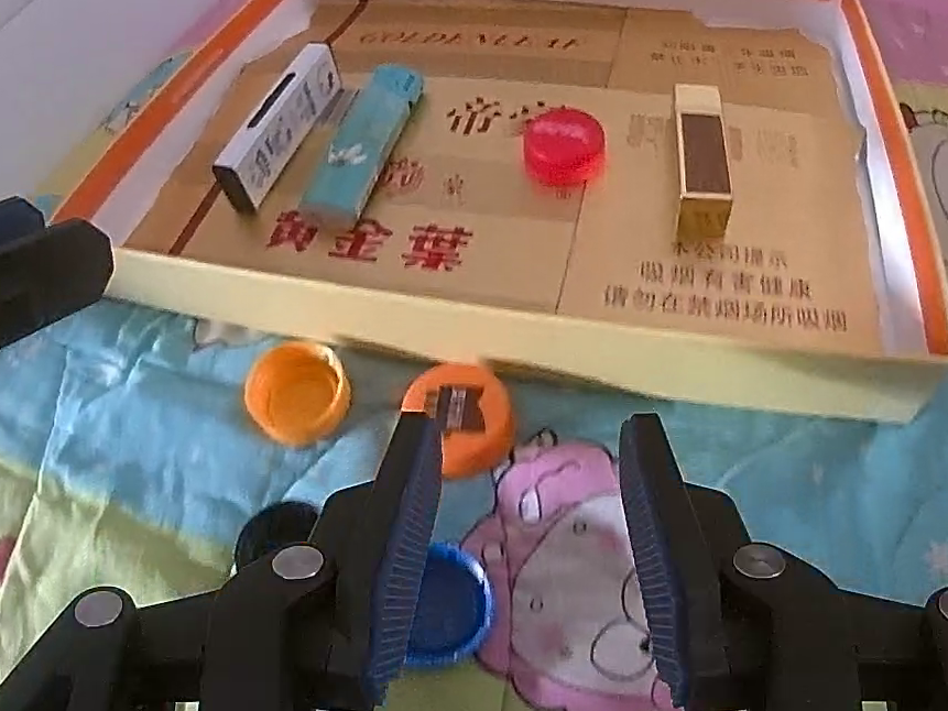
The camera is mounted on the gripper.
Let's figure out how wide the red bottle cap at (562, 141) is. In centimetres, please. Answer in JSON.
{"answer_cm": 2.9}
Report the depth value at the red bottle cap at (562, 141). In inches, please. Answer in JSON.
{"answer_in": 9.5}
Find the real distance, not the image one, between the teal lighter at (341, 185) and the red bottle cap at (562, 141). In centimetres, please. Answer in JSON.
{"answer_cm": 8.0}
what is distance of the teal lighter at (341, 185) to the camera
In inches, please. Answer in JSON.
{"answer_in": 9.3}
